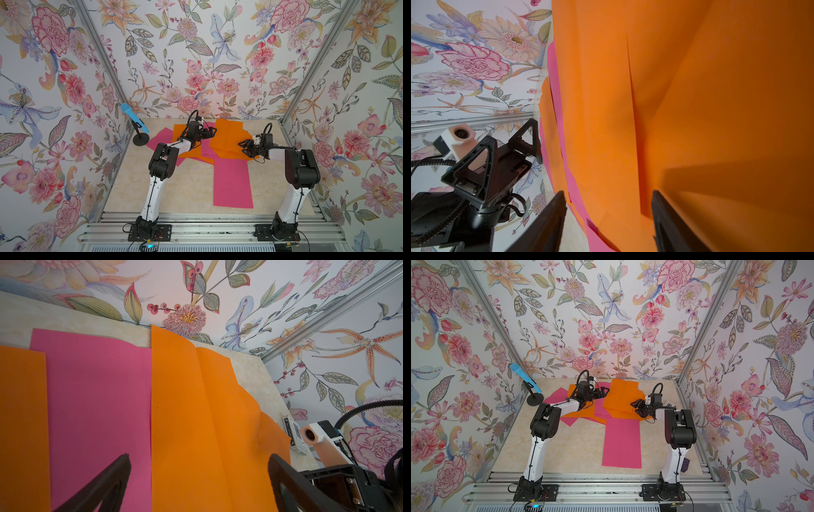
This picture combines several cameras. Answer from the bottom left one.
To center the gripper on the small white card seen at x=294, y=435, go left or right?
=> right
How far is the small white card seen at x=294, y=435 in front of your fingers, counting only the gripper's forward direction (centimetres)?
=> around 23.0 cm
